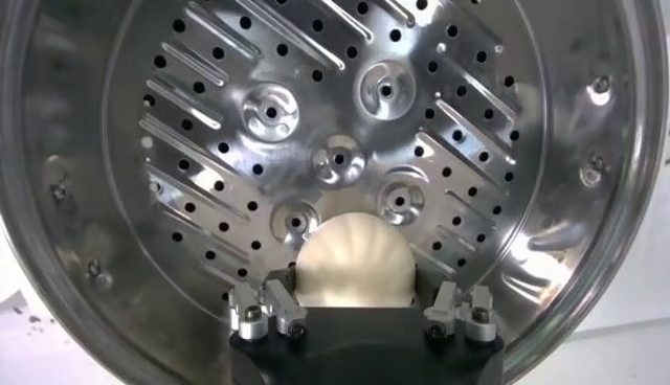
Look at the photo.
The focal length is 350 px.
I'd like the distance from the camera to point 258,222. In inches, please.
9.1 in.
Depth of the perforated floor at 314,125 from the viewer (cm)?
21.6 cm.
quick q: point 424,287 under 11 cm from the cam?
No.
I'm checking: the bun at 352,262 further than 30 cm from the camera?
No.
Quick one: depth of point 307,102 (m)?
0.212 m.
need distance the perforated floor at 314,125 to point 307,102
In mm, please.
15 mm.
